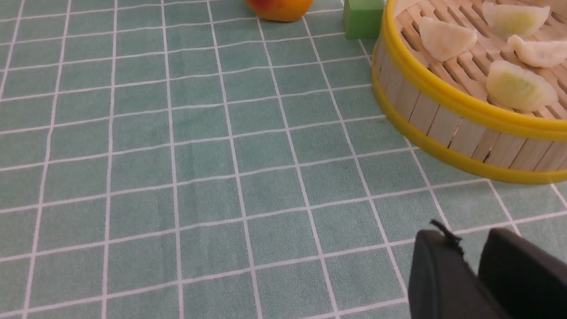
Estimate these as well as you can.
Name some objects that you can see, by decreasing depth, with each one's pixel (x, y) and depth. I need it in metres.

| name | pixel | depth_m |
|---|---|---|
| dumpling | [506, 21] | 0.432 |
| dumpling | [444, 41] | 0.410 |
| dumpling | [512, 86] | 0.372 |

